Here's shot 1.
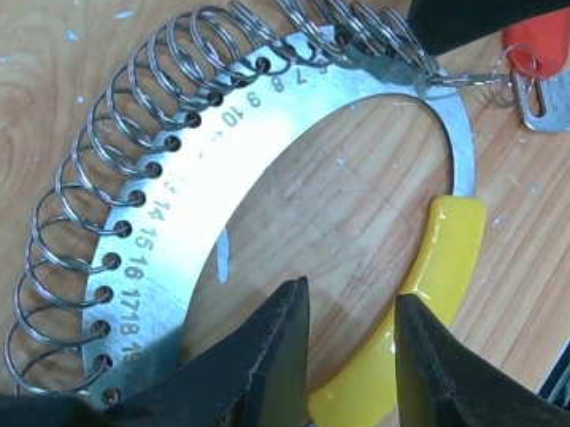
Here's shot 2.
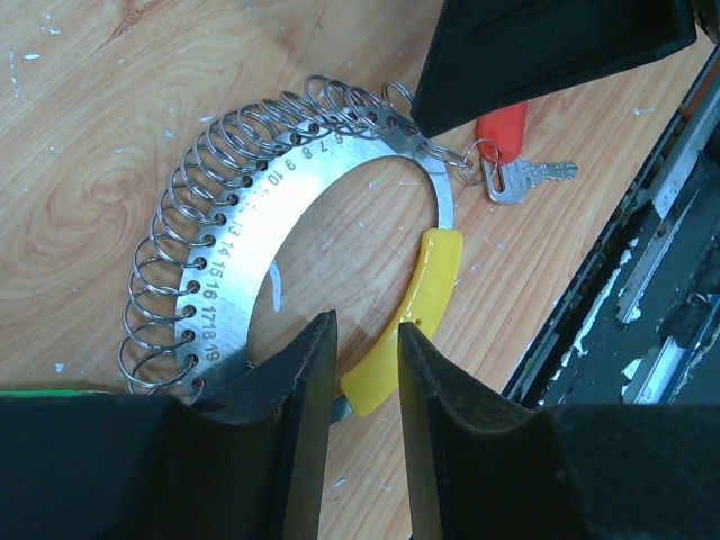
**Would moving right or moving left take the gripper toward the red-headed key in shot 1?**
right

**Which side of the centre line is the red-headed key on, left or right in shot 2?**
right

